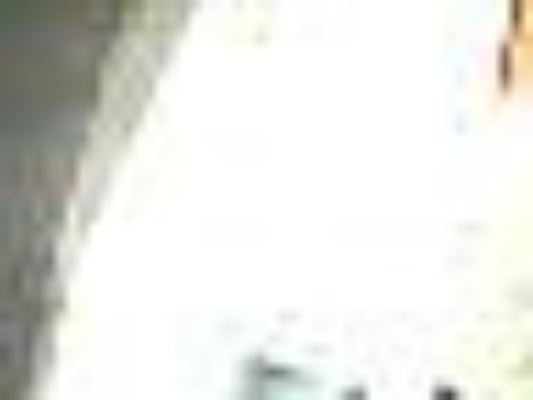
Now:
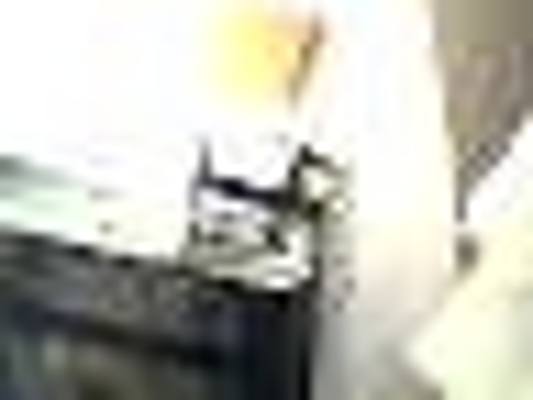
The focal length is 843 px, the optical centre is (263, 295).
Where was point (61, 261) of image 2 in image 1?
out of view
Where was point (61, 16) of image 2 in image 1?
[306, 226]
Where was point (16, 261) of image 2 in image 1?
out of view
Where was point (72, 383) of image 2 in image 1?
out of view
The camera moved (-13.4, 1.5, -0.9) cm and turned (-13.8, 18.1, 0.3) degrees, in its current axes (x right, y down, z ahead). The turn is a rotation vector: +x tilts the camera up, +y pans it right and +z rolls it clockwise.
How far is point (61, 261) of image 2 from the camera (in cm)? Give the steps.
Same point in image 1: out of view, so can't triangulate
Estimated depth ≈ 421.8 cm
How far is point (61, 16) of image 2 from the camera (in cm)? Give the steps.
Same point in image 1: (306, 226)
Lens distortion: too large to triangulate
Estimated depth ≈ 475.0 cm
